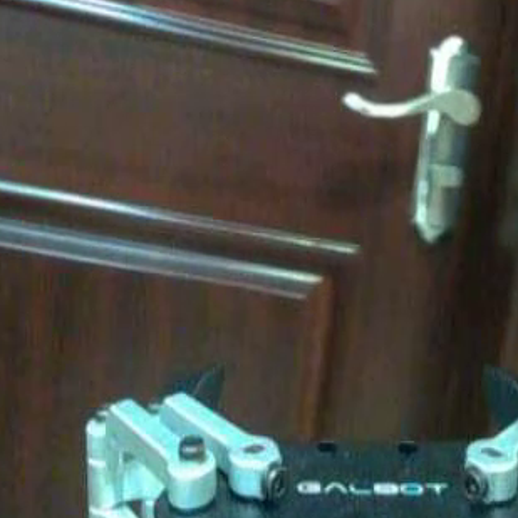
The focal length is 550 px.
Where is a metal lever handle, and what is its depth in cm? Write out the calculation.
Location: (460, 104)
Opposite edges: (347, 107), (480, 107)
Span in the image = 480 - 347 = 133 px
Real span ≈ 12.0 cm
Depth = focal length * real span / span in the image = 550 * 12.0 / 133 = 49.6 cm
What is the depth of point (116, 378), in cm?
55.3
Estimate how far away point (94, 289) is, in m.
0.537
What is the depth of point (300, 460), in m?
0.144
